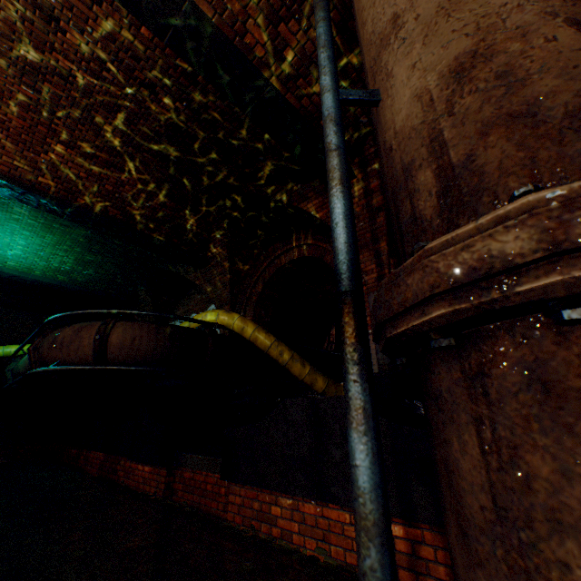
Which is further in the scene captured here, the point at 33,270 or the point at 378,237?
the point at 33,270

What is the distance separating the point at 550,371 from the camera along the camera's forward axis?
0.65 metres

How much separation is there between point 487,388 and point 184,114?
559 centimetres

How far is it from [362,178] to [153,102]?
3781mm

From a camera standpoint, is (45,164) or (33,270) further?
(33,270)

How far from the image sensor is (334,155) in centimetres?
125

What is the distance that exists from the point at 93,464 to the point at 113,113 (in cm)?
820

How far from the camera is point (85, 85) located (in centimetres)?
445

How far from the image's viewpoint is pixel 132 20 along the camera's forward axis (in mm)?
3500

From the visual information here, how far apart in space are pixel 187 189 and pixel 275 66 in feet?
11.1

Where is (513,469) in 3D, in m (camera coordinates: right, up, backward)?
(0.51, -0.41, -0.66)

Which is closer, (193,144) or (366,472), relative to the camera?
(366,472)

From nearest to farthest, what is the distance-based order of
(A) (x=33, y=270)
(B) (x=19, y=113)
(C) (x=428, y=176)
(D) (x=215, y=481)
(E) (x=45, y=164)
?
1. (C) (x=428, y=176)
2. (D) (x=215, y=481)
3. (B) (x=19, y=113)
4. (E) (x=45, y=164)
5. (A) (x=33, y=270)

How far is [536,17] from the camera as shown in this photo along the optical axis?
92cm

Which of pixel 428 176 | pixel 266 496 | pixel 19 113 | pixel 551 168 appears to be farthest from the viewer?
pixel 19 113

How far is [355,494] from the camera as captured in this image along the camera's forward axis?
2.57 ft

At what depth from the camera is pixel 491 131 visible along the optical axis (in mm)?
877

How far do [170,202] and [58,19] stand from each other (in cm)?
346

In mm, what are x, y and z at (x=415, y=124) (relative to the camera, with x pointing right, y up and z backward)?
(491, 652, -1143)

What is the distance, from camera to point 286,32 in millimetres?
3697

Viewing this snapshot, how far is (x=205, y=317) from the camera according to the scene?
275 inches

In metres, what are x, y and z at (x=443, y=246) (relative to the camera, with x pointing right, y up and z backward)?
(0.41, 0.12, -0.79)

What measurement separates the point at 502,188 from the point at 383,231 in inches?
199
